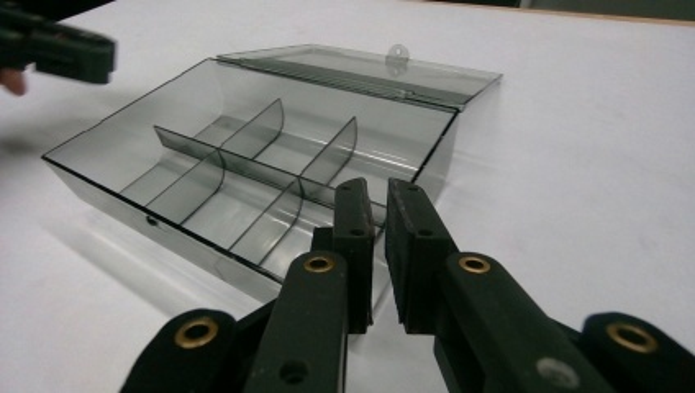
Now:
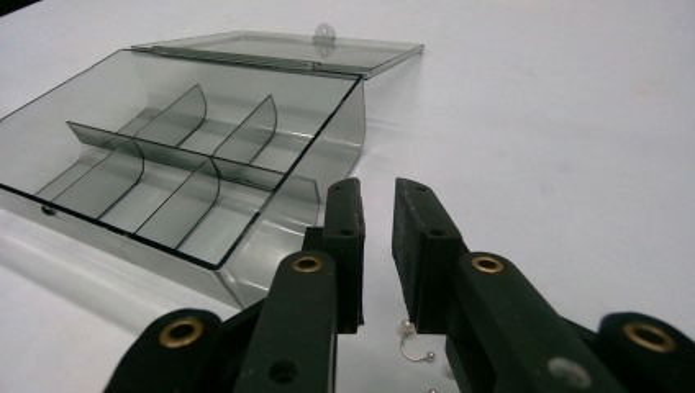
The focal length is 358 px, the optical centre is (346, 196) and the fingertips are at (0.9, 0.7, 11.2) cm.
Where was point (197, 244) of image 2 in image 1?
[278, 262]
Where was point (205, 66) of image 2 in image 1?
[291, 82]
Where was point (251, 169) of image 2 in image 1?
[329, 190]
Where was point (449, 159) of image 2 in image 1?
[536, 200]
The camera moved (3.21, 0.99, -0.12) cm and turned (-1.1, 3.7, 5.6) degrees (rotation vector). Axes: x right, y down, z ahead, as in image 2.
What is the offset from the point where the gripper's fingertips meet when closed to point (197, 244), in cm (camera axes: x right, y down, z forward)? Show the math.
Match in image 1: (278, 262)
Lens distortion: small
With the camera's turn undone = (278, 262) rotated by (1.1, -3.7, -5.6) degrees = (261, 263)
Parallax in x = 261 − 197 = 64 px
Pixels from centre = 261 − 346 = -85 px
Depth = (focal length × move right − pixels from centre × move ahead) ÷ parallax = (358 × 3.21 − (-85) × (-0.12)) ÷ 64 = (1149.18 − 10.2) ÷ 64 = 1138.98 ÷ 64 = 17.8 cm
Right of the camera = (x − centre x) × depth ÷ focal length = (197 − 346) × 17.8 ÷ 358 = -7.4 cm
Down from the camera = (y − centre y) × depth ÷ focal length = (244 − 196) × 17.8 ÷ 358 = 2.4 cm
From the fingertips = (right, down, depth) − fingertips = (-7.4, 2.4, 17.8) − (0.9, 0.7, 11.2) = (-8.3, 1.7, 6.6) cm
Would the fingertips close on that exact spot? no
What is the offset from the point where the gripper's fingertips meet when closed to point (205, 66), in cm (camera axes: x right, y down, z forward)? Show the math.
Match in image 1: (291, 82)
Lens distortion: small
With the camera's turn undone = (291, 82) rotated by (1.1, -3.7, -5.6) degrees = (255, 80)
Parallax in x = 255 − 205 = 50 px
Pixels from centre = 255 − 346 = -91 px
Depth = (focal length × move right − pixels from centre × move ahead) ÷ parallax = (358 × 3.21 − (-91) × (-0.12)) ÷ 50 = (1149.18 − 10.92) ÷ 50 = 1138.26 ÷ 50 = 22.8 cm
Right of the camera ≈ -9.1 cm
Down from the camera ≈ -8.4 cm
From the fingertips = (right, down, depth) − fingertips = (-9.1, -8.4, 22.8) − (0.9, 0.7, 11.2) = (-10.0, -9.1, 11.6) cm
Would the fingertips close on that exact spot? no
